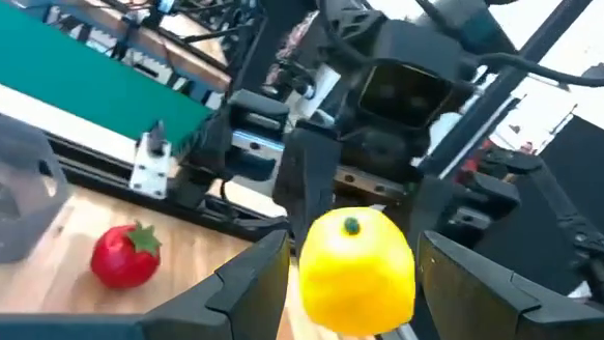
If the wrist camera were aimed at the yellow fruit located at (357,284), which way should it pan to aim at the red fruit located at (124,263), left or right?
Left
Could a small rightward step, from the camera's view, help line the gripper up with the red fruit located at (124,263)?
No
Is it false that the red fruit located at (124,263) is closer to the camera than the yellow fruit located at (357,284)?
Yes
